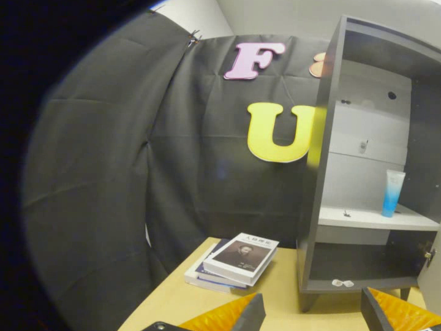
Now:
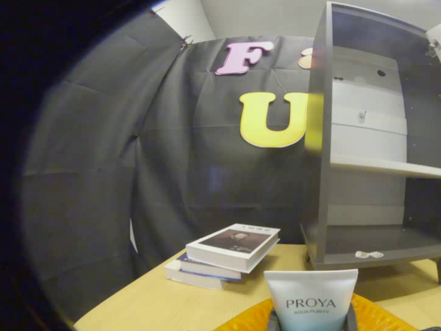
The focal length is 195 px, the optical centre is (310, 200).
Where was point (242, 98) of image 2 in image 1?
[250, 108]
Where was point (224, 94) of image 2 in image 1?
[232, 101]
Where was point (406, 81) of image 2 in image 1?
[416, 108]
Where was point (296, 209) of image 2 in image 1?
[294, 219]
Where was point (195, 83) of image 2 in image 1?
[203, 86]
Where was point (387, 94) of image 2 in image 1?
[394, 120]
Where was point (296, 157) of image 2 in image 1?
[298, 172]
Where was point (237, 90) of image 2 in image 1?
[245, 98]
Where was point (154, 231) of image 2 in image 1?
[166, 229]
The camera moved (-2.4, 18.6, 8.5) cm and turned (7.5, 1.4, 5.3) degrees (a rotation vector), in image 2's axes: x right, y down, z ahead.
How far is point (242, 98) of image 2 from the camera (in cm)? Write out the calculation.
In image 1: (250, 108)
Lens distortion: too large to triangulate
Depth by eye ≈ 75.9 cm
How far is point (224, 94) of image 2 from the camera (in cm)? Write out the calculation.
In image 1: (232, 101)
Lens distortion: too large to triangulate
Depth by eye ≈ 75.1 cm
